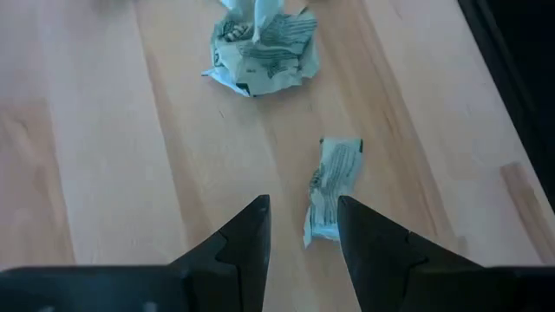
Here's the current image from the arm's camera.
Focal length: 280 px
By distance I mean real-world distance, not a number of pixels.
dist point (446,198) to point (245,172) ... 10.3 centimetres
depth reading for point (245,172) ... 13.0 centimetres
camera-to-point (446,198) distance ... 14.4 centimetres
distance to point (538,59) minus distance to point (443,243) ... 3.4 centimetres
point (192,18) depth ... 14.2 centimetres
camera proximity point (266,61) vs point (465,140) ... point (266,61)
